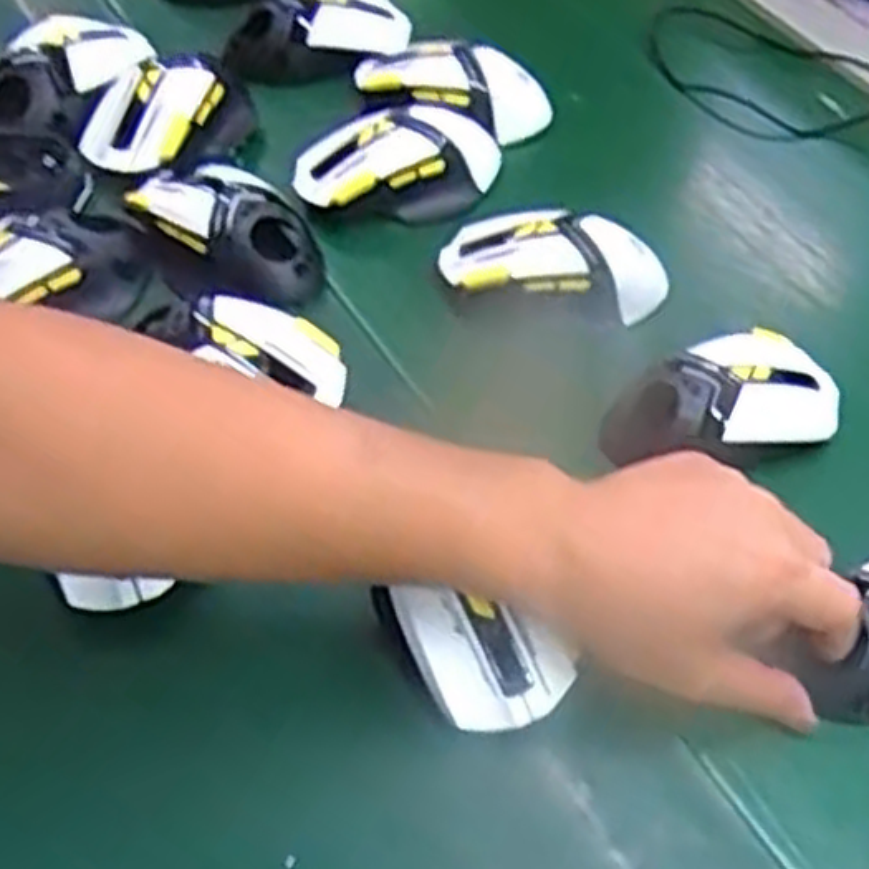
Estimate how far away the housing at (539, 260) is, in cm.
61.0
